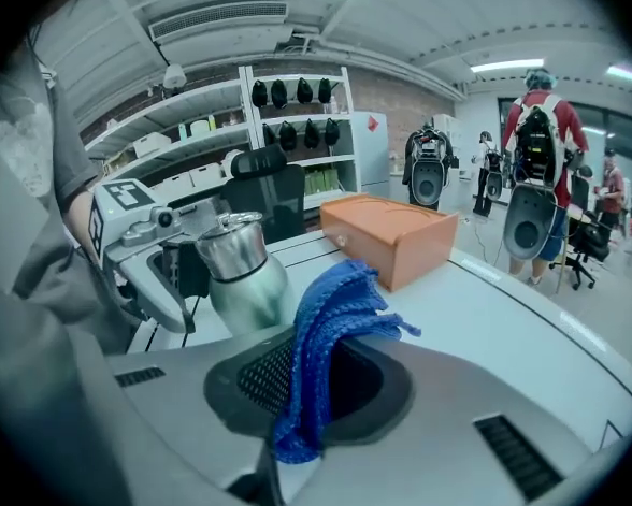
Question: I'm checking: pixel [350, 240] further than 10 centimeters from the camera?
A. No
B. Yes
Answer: B.

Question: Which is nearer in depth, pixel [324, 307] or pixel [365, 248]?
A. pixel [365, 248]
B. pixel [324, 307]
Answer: B.

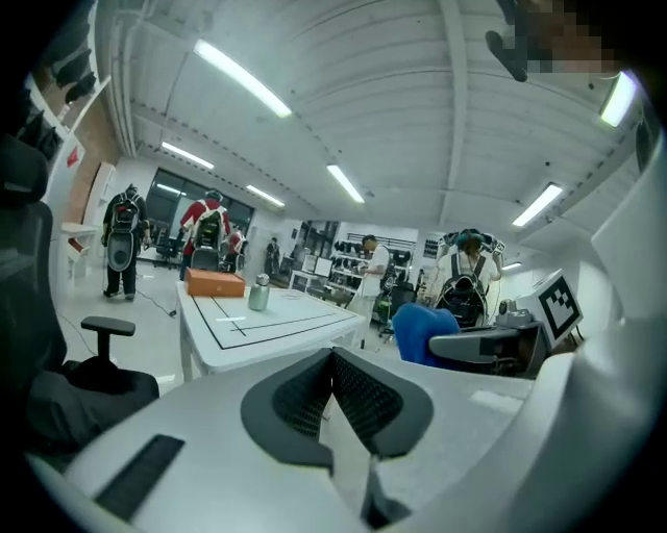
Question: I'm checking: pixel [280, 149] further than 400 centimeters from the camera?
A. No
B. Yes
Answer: A.

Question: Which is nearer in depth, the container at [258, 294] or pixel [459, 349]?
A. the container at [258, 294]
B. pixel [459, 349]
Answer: B.

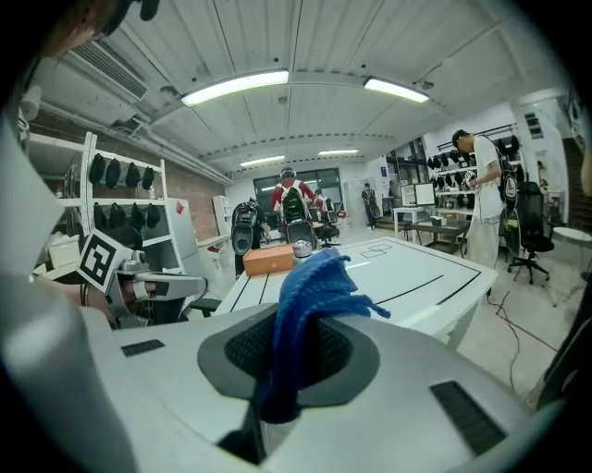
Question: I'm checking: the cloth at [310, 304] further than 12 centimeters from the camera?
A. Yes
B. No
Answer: B.

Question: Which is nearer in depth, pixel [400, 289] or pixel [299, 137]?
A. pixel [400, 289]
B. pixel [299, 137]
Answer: A.

